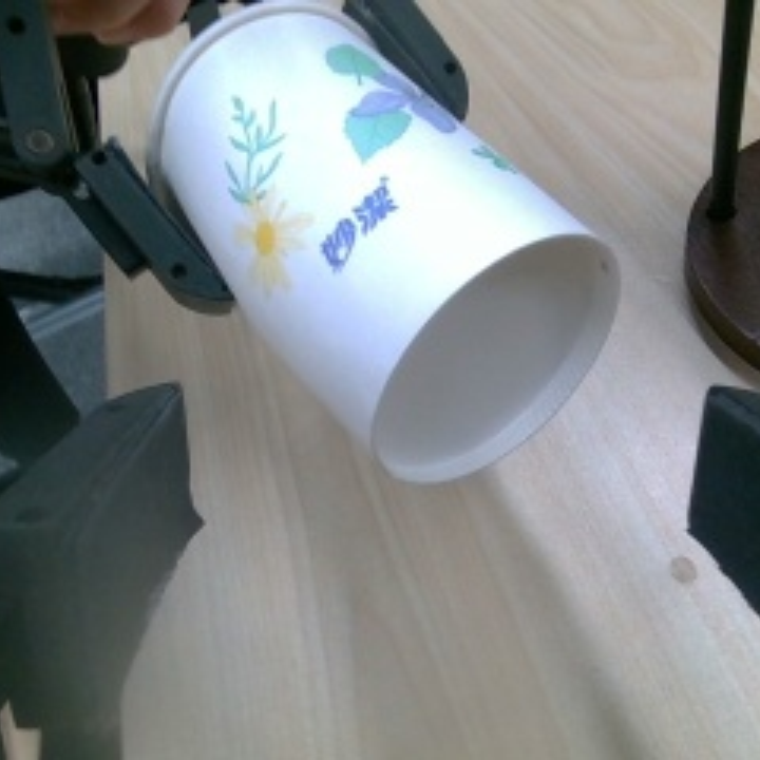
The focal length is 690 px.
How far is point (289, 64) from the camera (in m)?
0.126
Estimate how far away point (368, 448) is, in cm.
11.3
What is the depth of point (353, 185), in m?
0.109
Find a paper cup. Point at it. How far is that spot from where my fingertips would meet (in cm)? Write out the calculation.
Where the fingertips would meet: pixel (432, 432), depth ≈ 11.2 cm
Paper cup: pixel (422, 283), depth ≈ 9.8 cm
Forward = object depth - fingertip depth = 9.8 - 11.2 = -1.4 cm
Right of the fingertips ≈ -0.2 cm
Down from the fingertips ≈ -2.2 cm
Straight-line distance = √(forward² + right² + down²) = √((-1.4)² + (-0.2)² + (-2.2)²) = 2.6 cm
